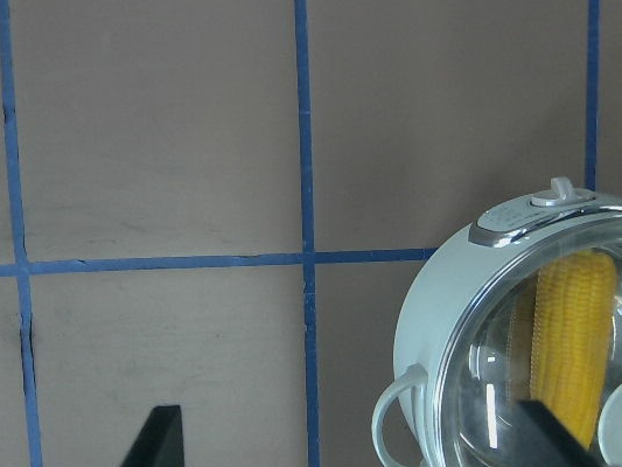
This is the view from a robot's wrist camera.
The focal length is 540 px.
> Straight-line distance, the surface at [14, 248] to the pot seen at [438, 313]?
approx. 34.5 cm
> Which is nearer to the camera, would you say: the pot seen at [438, 313] or the surface at [14, 248]?
the pot seen at [438, 313]
> depth from camera for the surface at [398, 26]
approx. 43.8 cm
> What distance separates the surface at [315, 227] from the camera?
approx. 45.4 cm
> Along the viewing direction, how far away is the surface at [323, 232]?
approx. 45.4 cm
